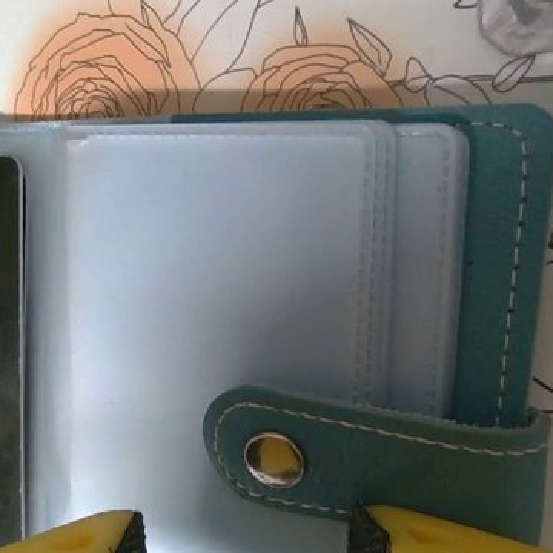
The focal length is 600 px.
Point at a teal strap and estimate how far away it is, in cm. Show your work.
Pixel: (476, 476)
Opposite edges: (207, 447), (545, 478)
Apparent size = sqrt((545 - 207)^2 + (478 - 447)^2) = 339 px
Real size: about 4.8 cm
Distance from the camera = focal length * real size / apparent size = 600 * 4.8 / 339 = 8.5 cm
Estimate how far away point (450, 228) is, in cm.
8.3
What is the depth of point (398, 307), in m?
0.09
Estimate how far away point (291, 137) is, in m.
0.09
